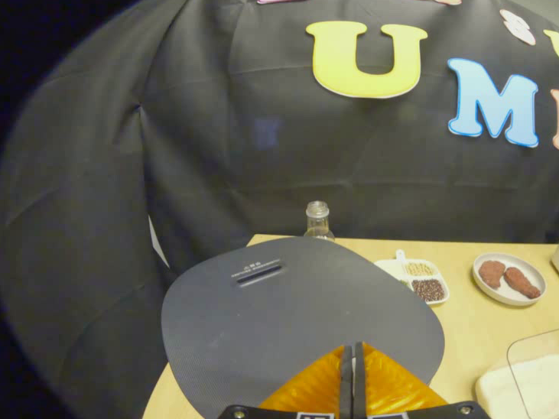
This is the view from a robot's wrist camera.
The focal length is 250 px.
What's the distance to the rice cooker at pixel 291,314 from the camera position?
0.198 metres
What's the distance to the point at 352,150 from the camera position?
0.644 metres
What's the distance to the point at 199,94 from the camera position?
0.637 metres
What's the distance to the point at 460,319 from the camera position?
0.311 metres
